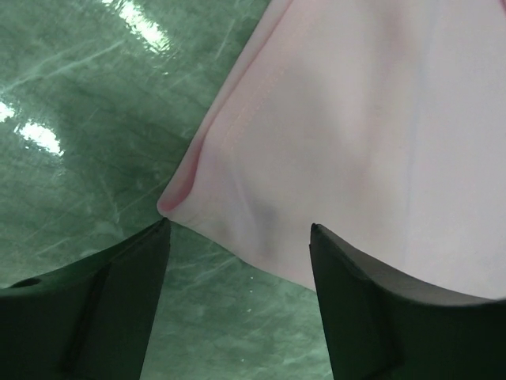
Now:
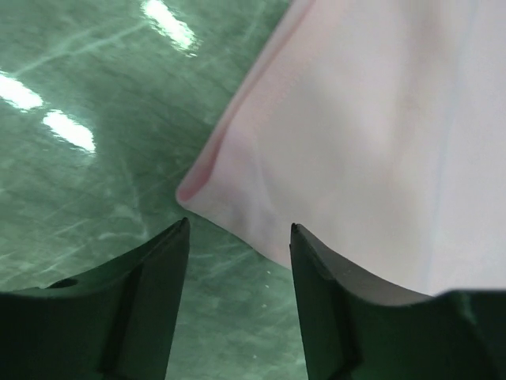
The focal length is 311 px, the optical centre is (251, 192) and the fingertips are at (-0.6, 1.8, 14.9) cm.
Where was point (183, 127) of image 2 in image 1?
[160, 143]
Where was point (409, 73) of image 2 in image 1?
[375, 78]
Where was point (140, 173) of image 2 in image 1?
[120, 190]
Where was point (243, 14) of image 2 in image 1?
[213, 32]
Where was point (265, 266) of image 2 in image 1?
[248, 272]
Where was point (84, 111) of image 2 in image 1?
[60, 132]
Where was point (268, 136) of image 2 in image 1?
[244, 146]
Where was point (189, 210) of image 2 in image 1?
[171, 220]
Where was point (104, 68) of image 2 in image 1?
[78, 89]
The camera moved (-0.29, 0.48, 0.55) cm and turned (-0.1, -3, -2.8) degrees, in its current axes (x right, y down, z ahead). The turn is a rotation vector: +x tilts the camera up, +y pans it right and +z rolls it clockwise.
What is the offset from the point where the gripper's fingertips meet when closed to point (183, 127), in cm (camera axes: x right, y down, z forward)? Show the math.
In image 1: (160, 143)
Lens distortion: small
With the camera's turn undone = (160, 143) rotated by (0.1, 3, 2.8) degrees = (180, 139)
Parallax in y = 139 − 127 = 12 px
Pixels from centre = 139 − 192 = -53 px
Depth = (focal length × move down − pixels from centre × move ahead) / parallax = (311 × 0.48 − (-53) × 0.55) / 12 = (149.28 − (-29.15)) / 12 = 178.43 / 12 = 14.9 cm
Right of the camera = (x − centre x) × depth / focal length = (183 − 251) × 14.9 / 311 = -3.3 cm
Down from the camera = (y − centre y) × depth / focal length = (127 − 192) × 14.9 / 311 = -3.1 cm
Offset = (right, down, depth) − fingertips = (-3.3, -3.1, 14.9) − (-0.6, 1.8, 14.9) = (-2.7, -4.9, 0.0) cm
If I closed now, would that point be between the fingertips? no
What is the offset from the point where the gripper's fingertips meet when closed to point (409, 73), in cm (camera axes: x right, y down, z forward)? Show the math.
In image 1: (375, 78)
Lens distortion: small
With the camera's turn undone = (375, 78) rotated by (0.1, 3, 2.8) degrees = (400, 81)
Parallax in x = 400 − 409 = -9 px, too small to triangulate
Depth ≈ 17.9 cm
Right of the camera = (x − centre x) × depth / focal length = (409 − 251) × 17.9 / 311 = 9.1 cm
Down from the camera = (y − centre y) × depth / focal length = (73 − 192) × 17.9 / 311 = -6.8 cm
Offset = (right, down, depth) − fingertips = (9.1, -6.8, 17.9) − (-0.6, 1.8, 14.9) = (9.7, -8.6, 3.0) cm
If I closed now, would that point be between the fingertips? no
